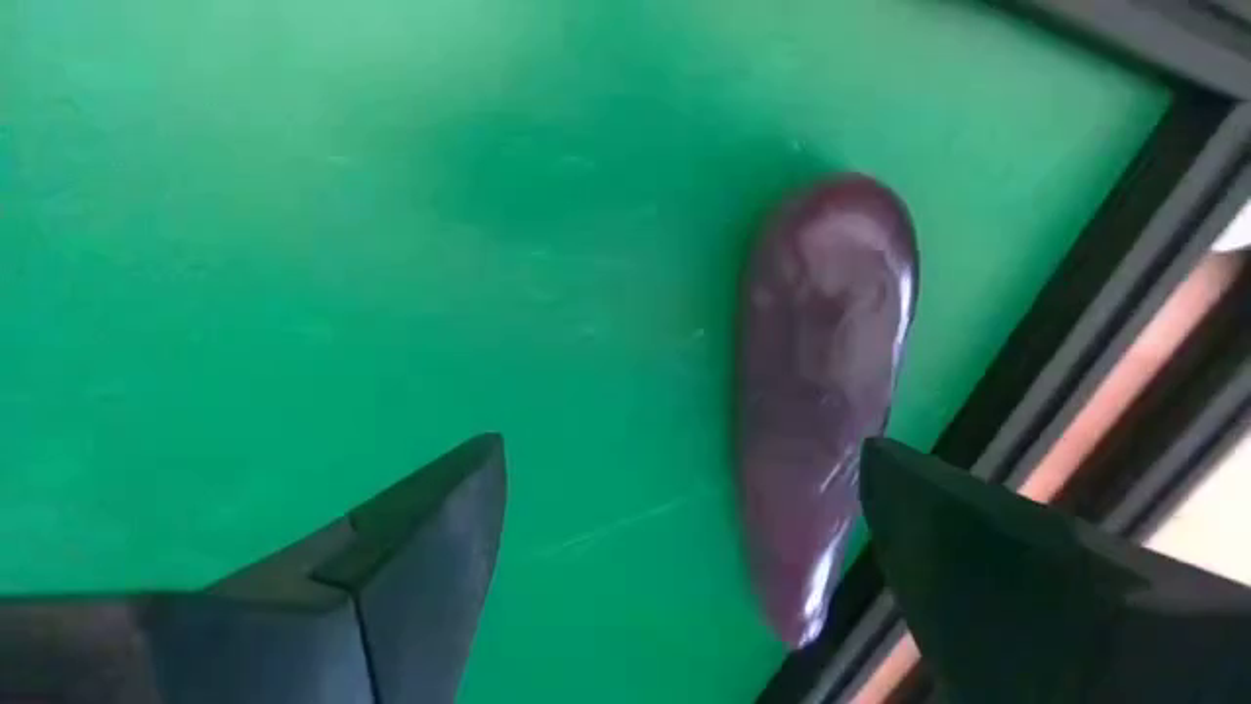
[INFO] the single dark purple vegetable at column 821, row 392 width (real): 3.9 centimetres
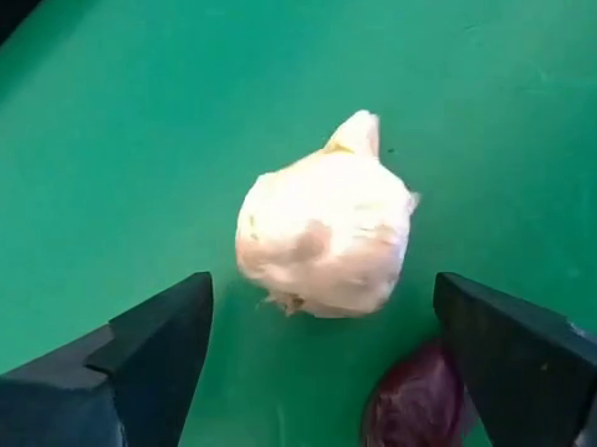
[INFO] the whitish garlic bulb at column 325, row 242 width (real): 4.3 centimetres
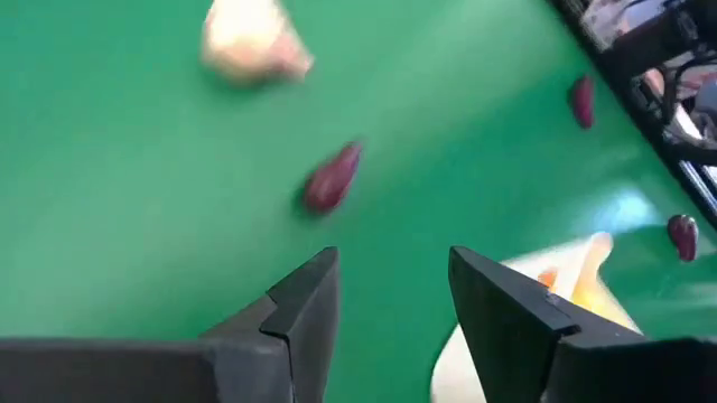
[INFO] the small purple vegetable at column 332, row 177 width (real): 2.3 centimetres
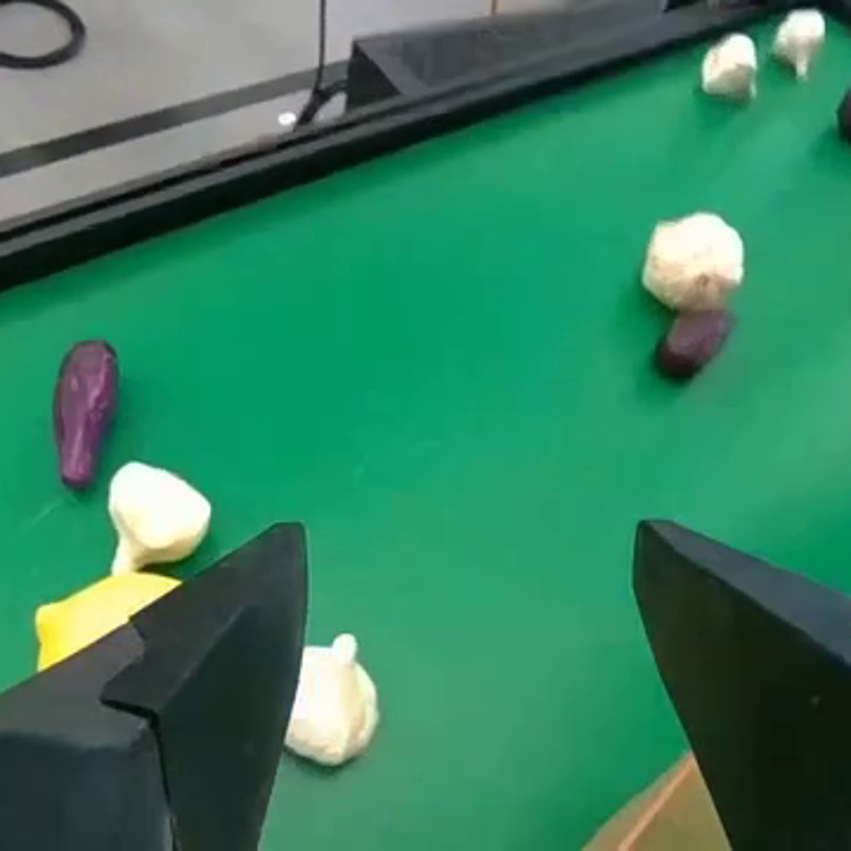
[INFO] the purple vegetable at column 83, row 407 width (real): 2.1 centimetres
